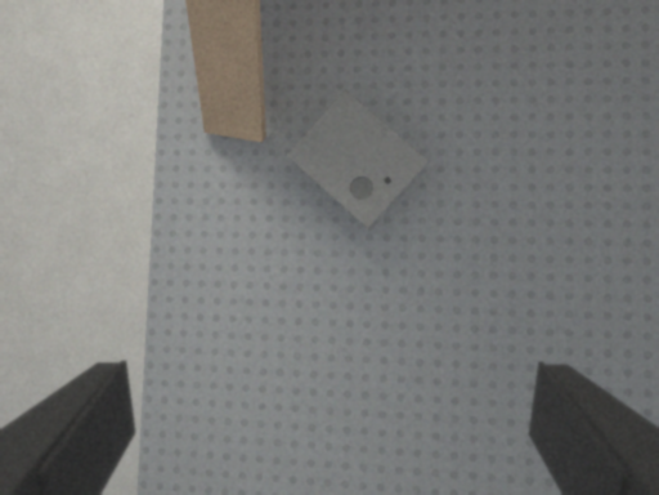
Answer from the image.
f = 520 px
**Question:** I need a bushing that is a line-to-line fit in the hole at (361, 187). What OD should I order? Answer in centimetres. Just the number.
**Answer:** 1.8

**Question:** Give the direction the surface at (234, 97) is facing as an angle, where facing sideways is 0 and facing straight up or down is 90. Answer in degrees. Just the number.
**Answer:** 44

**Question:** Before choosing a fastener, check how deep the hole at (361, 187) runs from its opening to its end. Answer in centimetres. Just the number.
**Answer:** 0.6

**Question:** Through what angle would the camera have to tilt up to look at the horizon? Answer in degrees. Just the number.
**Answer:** 81

